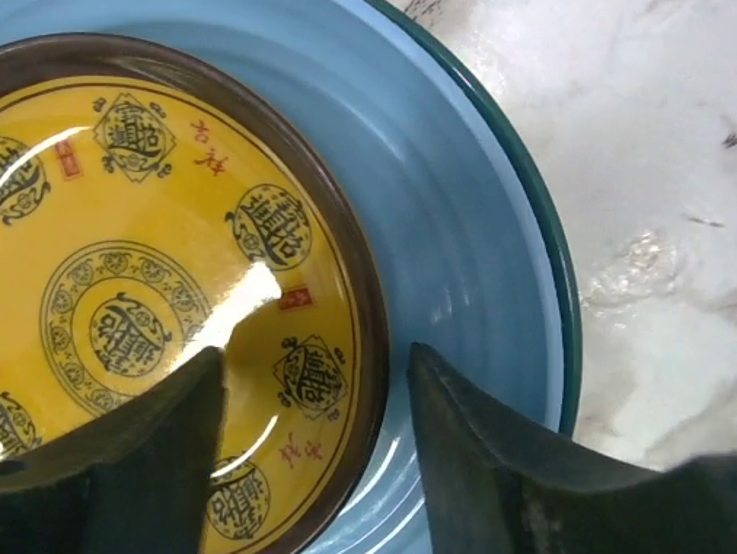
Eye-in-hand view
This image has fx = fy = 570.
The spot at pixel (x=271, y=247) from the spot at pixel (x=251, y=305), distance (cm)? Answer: About 1.7 centimetres.
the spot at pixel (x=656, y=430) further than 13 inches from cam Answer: nope
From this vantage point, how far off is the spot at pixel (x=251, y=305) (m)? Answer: 0.145 metres or so.
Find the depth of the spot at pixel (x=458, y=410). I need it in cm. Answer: About 9.9 centimetres from the camera.
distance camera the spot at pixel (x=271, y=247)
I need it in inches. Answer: Depth: 5.5 inches.
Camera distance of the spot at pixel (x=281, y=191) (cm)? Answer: Estimated at 13.4 centimetres.
